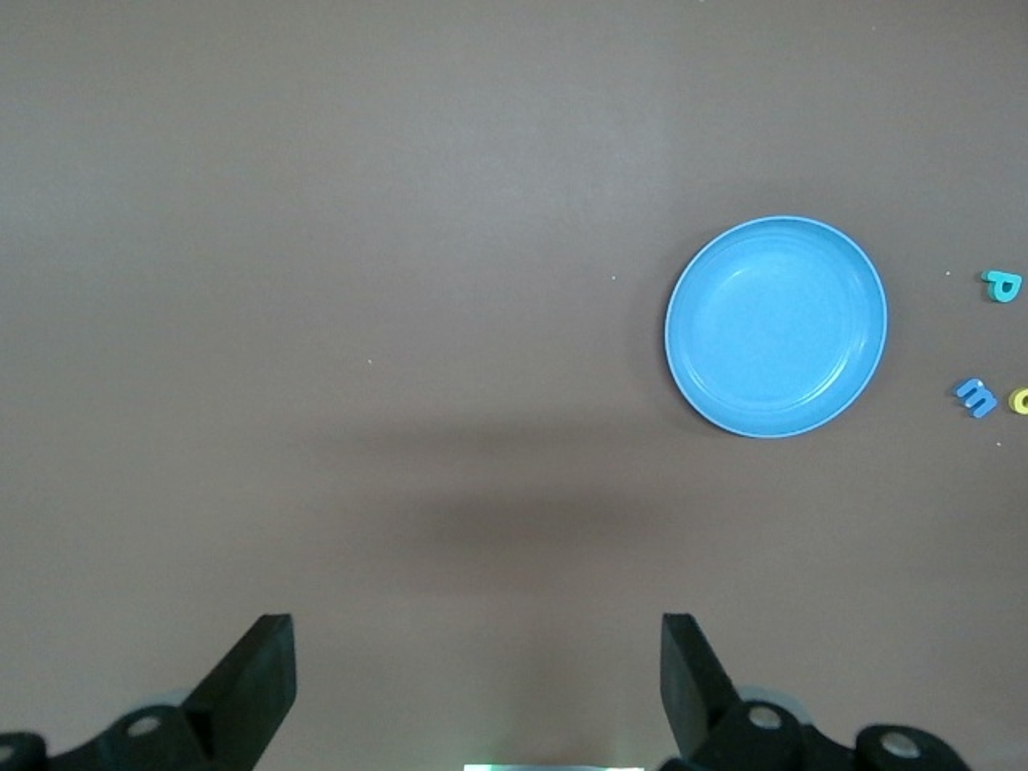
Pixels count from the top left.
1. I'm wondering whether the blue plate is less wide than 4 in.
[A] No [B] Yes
[A] No
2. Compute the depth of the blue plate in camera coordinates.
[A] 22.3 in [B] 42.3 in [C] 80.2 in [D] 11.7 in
[A] 22.3 in
